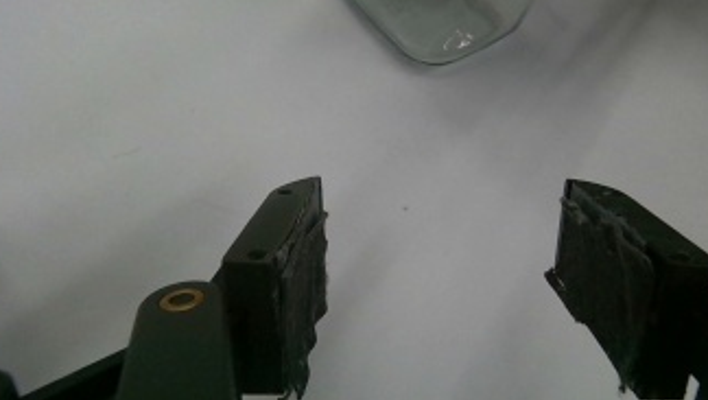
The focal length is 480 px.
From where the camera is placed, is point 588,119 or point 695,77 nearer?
point 588,119

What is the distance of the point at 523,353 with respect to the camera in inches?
5.96

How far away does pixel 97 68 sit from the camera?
165mm

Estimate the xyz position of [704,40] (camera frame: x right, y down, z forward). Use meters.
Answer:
(0.210, -0.096, 0.266)

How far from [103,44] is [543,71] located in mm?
181

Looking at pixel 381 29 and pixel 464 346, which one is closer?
pixel 464 346

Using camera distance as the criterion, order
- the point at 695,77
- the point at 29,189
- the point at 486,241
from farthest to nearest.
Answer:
the point at 695,77
the point at 486,241
the point at 29,189

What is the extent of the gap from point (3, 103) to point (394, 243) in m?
0.127

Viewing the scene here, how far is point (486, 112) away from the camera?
0.197m

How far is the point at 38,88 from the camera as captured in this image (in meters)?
0.157

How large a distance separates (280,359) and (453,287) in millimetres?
95

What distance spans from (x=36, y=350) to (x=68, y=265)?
0.89 inches

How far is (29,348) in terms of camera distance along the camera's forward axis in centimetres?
12.4

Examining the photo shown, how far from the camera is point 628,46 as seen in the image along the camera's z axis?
24.4 cm

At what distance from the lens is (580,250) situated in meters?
0.093

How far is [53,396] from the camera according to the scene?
2.50 inches

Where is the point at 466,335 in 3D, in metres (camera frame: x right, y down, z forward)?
(0.037, 0.044, 0.150)

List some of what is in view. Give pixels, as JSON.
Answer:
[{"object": "clear glass jar", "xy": [438, 1]}]
